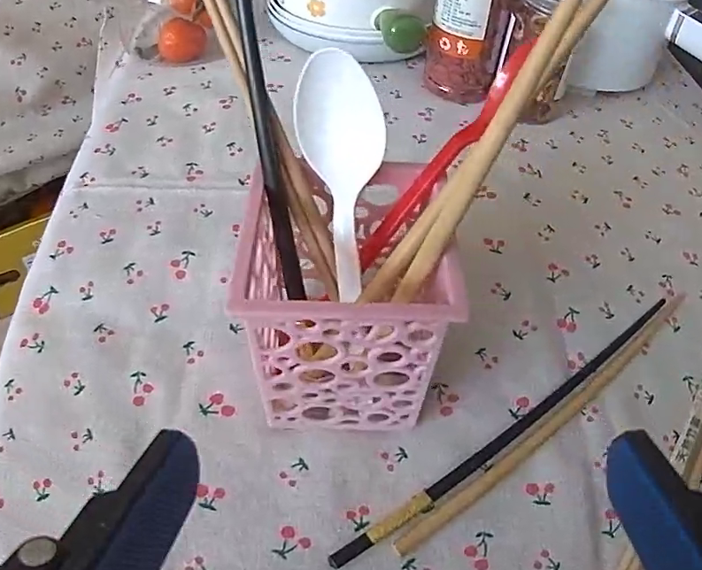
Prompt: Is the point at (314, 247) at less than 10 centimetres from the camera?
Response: no

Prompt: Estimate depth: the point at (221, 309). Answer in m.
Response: The depth is 0.281 metres.

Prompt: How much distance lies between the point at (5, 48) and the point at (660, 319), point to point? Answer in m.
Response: Approximately 0.628 metres.

